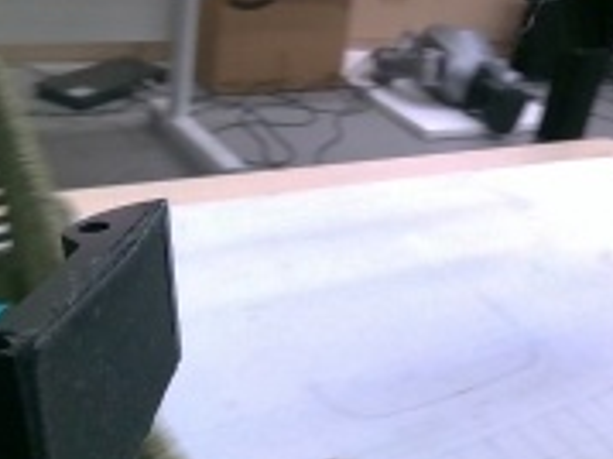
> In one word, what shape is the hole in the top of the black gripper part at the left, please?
Round
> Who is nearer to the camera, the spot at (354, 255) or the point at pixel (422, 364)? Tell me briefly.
The point at pixel (422, 364) is in front.
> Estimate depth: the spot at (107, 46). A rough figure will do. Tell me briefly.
Roughly 8 ft from the viewpoint.
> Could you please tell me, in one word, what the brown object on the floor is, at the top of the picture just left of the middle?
Box
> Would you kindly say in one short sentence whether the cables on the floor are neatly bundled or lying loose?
The cables are lying loose on the floor.
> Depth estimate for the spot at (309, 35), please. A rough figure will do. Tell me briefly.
9 ft, roughly.
